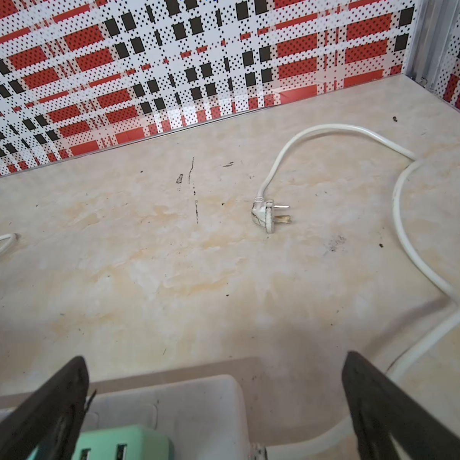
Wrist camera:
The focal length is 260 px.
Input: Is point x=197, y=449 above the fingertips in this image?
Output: No.
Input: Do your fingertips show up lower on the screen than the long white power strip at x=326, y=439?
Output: No.
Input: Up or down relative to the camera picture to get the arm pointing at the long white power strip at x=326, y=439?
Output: Down.
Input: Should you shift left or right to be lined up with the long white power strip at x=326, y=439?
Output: Right.
